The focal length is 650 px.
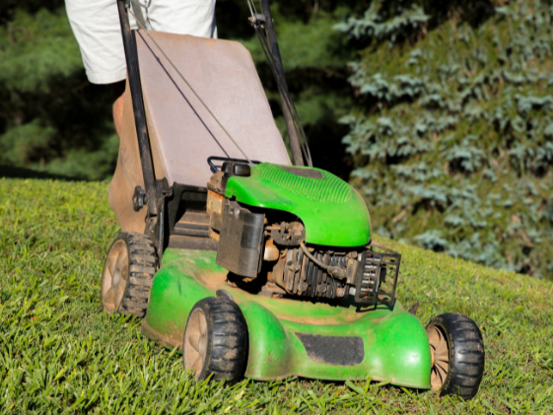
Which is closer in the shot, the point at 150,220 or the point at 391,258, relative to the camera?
the point at 391,258

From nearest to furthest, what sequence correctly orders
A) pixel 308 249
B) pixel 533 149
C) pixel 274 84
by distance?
pixel 308 249 → pixel 533 149 → pixel 274 84

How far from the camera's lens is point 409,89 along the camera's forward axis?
321 inches

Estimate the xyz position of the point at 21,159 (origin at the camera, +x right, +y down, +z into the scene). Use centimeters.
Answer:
(-508, -96, 1311)

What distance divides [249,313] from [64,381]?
0.67m

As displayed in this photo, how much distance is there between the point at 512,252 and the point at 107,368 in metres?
6.18

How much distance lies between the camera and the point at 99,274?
3550 millimetres

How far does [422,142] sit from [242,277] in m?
5.95

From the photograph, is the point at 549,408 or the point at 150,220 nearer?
the point at 549,408

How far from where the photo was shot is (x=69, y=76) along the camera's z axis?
1169cm

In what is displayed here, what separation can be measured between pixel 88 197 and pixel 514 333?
3809mm

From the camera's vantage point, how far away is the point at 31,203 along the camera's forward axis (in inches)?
203

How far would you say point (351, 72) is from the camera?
11102 mm

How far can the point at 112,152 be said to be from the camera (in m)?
12.6

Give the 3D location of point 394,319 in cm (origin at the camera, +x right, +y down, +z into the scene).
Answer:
(47, 45, 253)

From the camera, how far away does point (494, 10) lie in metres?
8.04

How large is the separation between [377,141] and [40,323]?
6.42 meters

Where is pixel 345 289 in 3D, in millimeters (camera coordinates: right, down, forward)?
(276, 328, 2568)

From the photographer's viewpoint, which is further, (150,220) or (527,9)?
(527,9)

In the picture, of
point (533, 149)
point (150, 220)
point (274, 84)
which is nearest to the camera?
point (150, 220)

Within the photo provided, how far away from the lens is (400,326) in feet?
8.15

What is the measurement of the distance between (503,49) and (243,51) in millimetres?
5034

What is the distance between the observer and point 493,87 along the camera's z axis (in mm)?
7979
